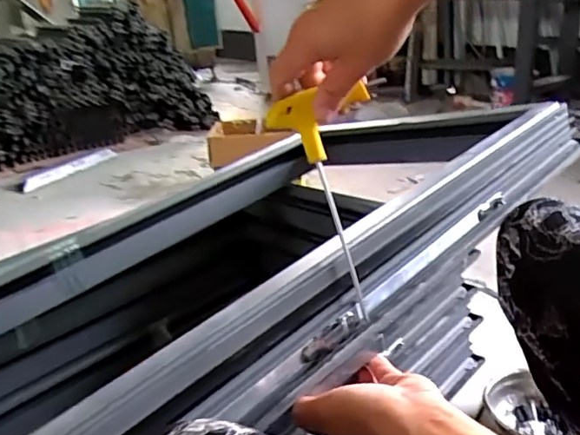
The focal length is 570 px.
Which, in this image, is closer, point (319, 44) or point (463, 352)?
point (319, 44)

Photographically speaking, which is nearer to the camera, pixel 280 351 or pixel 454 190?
pixel 280 351

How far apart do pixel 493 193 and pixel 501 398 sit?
0.48 meters

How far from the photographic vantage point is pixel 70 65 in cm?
271.0

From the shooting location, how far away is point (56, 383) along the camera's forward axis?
3.309 ft

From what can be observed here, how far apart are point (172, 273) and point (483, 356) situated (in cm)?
61.9

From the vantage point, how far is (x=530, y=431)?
92.8 centimetres

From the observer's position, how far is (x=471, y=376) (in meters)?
1.00

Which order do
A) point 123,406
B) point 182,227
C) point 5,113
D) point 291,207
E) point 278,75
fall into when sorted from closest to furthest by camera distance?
point 123,406 < point 278,75 < point 182,227 < point 291,207 < point 5,113

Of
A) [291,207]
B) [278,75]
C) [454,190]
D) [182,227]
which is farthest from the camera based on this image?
[291,207]

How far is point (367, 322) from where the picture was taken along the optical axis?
0.50 metres

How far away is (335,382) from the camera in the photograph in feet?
1.53

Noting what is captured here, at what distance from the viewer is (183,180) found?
241.4 cm

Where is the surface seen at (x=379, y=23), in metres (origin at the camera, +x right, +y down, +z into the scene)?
(0.063, -0.134, 0.395)

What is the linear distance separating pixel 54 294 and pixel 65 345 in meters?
0.21

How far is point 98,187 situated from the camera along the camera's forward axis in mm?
2404

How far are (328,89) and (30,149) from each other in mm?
2553

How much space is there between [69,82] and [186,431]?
2.73 m

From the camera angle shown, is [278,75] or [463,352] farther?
[463,352]

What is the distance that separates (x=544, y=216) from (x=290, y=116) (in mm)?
317

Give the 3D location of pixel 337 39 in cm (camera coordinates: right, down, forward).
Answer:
(3.5, -12.5, 40.6)

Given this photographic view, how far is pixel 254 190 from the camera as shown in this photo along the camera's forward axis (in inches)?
41.36

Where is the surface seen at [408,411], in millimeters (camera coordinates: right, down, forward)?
(77, 125, 359)
